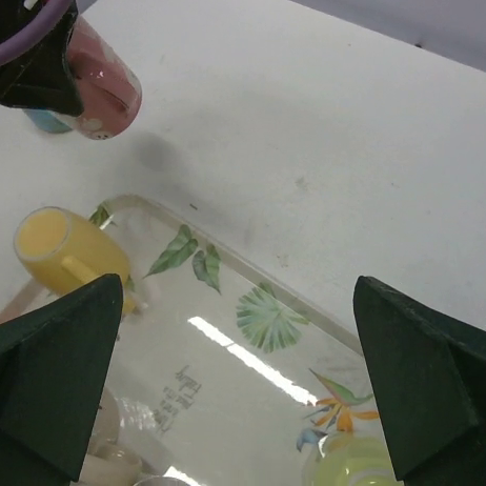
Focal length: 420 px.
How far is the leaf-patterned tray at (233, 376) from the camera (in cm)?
38.6
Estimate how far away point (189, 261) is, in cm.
45.2
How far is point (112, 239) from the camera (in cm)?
47.8
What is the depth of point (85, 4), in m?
0.693
